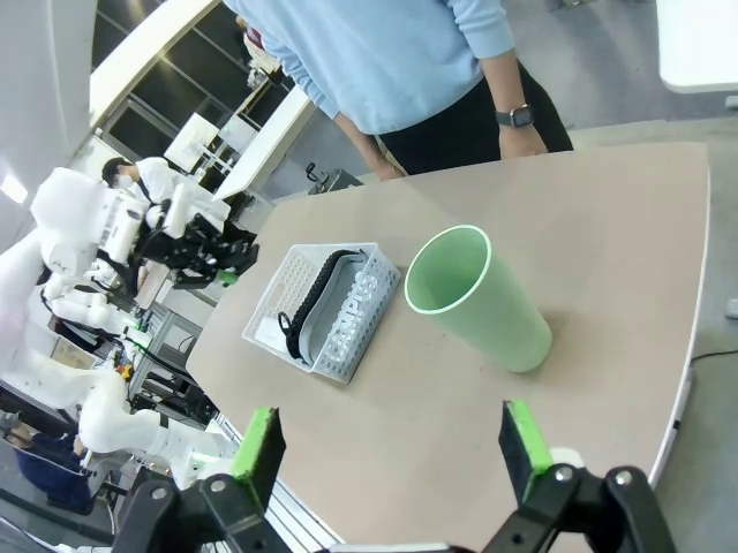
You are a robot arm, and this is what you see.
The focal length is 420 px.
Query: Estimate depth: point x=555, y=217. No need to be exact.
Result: The camera sees point x=555, y=217 at a depth of 19 in.
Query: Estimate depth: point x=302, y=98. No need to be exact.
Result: The camera sees point x=302, y=98 at a depth of 79 in.
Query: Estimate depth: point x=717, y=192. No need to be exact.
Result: The camera sees point x=717, y=192 at a depth of 42 in.
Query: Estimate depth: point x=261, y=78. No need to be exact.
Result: The camera sees point x=261, y=78 at a depth of 212 in.
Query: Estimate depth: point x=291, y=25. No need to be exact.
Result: The camera sees point x=291, y=25 at a depth of 25 in.
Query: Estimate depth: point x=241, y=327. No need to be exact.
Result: The camera sees point x=241, y=327 at a depth of 38 in.
